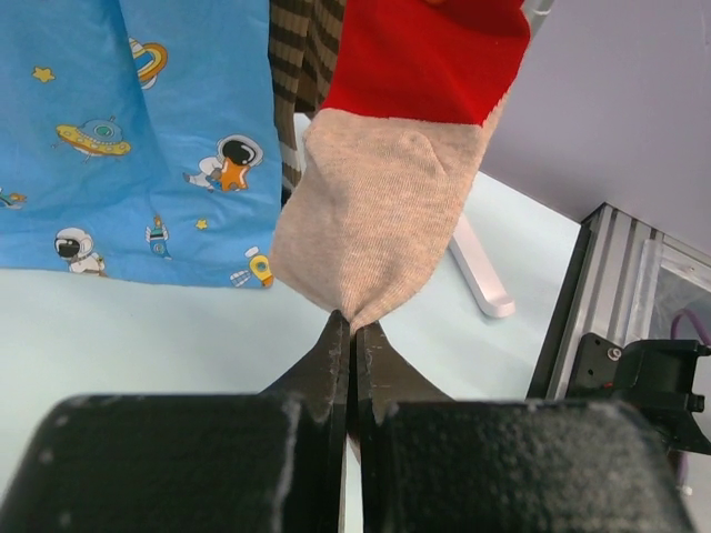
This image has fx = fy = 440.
**Question:** What's the distance to the surface at column 69, row 162 from the camera position?
**Answer:** 38.4 centimeters

**Question:** Which one is closer to the lens, the surface at column 584, row 51 or the surface at column 362, row 219, in this image?
**Answer:** The surface at column 362, row 219

**Question:** Between the surface at column 341, row 284 and the surface at column 687, row 271, how much farther out is the latter?
**Answer:** 43.6 centimeters

**Question:** Could you estimate how far the surface at column 679, row 284 is from the camera?
**Answer:** 55.9 centimeters

**Question:** How far from the camera would you say the surface at column 193, row 188 is?
**Answer:** 39.5 centimeters

**Question:** What distance separates the surface at column 362, row 219 from the surface at column 584, row 51?
**Answer:** 47.0 centimeters

**Question:** The surface at column 341, row 284 from the surface at column 69, row 162, distance?
**Answer:** 36.7 centimeters

